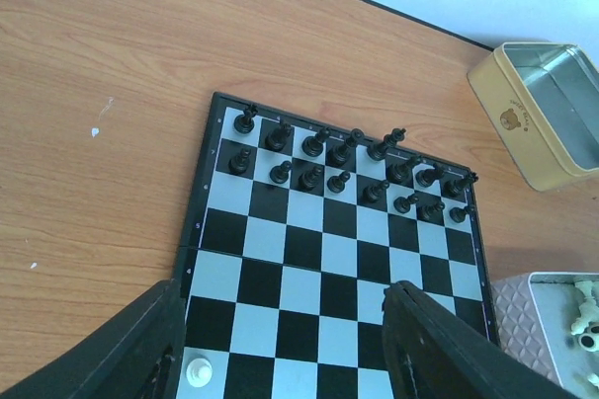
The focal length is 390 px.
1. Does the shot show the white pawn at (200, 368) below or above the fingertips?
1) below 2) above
1
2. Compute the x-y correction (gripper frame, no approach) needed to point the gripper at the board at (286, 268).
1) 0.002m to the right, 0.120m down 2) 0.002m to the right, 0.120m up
1
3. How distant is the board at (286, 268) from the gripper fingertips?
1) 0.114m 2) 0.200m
2
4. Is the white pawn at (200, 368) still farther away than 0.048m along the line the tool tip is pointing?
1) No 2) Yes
2
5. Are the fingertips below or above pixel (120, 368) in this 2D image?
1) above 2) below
1
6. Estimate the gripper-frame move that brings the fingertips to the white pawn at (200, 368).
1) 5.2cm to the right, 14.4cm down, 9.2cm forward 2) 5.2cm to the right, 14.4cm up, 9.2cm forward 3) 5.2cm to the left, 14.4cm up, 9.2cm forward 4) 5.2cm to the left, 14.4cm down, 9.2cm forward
4
